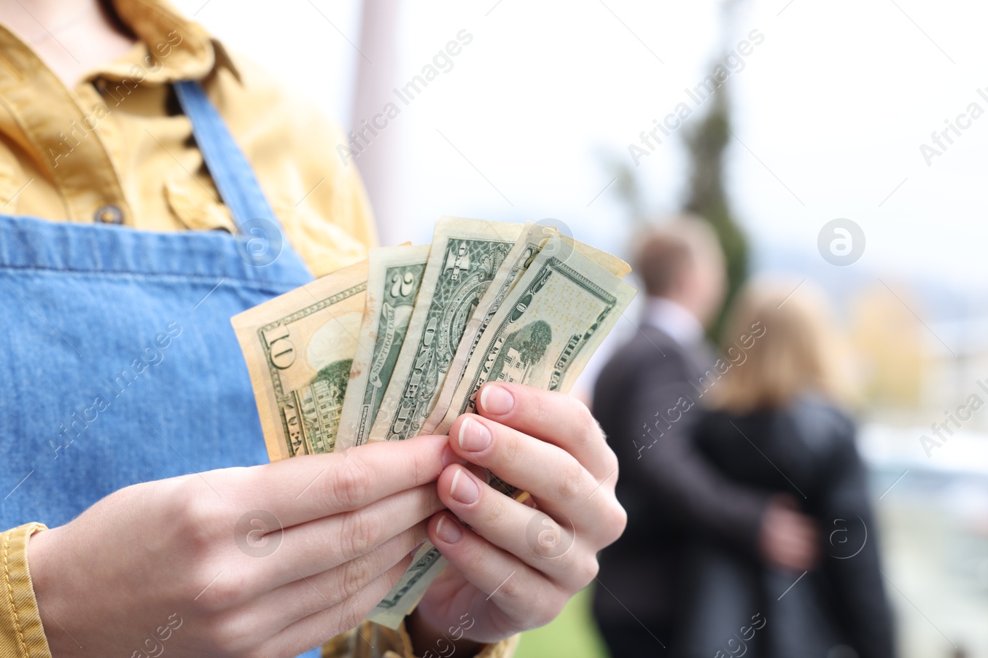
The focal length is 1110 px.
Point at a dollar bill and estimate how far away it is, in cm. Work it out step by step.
Position in the image: (526, 357)
Edge pixels: (379, 623), (589, 248)
Size in pixels = sqrt((589 - 379)^2 + (623 - 248)^2) = 430 px
Actual size ≈ 15.2 cm
Depth = focal length * actual size / size in pixels = 1110 * 15.2 / 430 = 39.2 cm
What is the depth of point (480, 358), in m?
0.385
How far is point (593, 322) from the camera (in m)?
0.401
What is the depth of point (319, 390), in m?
0.387
